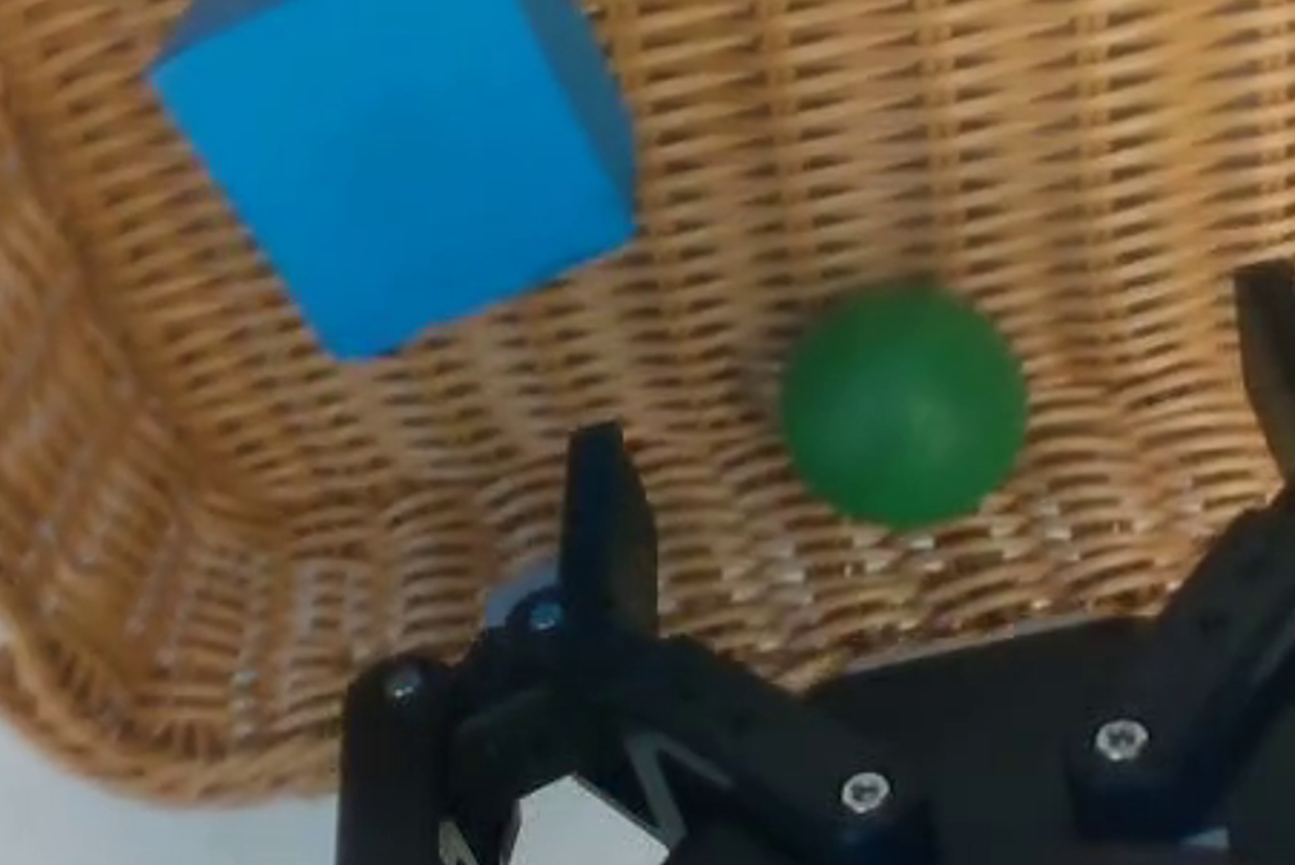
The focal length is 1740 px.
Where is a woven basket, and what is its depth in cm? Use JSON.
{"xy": [156, 518], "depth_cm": 32.8}
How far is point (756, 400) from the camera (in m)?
0.33
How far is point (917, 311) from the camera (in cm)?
30.0
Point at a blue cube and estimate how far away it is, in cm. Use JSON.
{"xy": [391, 87], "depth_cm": 23.5}
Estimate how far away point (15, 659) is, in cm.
29.9
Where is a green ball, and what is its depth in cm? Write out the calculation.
Pixel: (903, 398)
Endpoints: (784, 435), (1021, 376)
Size in pixels = sqrt((1021 - 784)^2 + (435 - 376)^2) = 244 px
Physical size ≈ 4.3 cm
Distance from the camera = focal length * physical size / size in pixels = 1740 * 4.3 / 244 = 30.7 cm
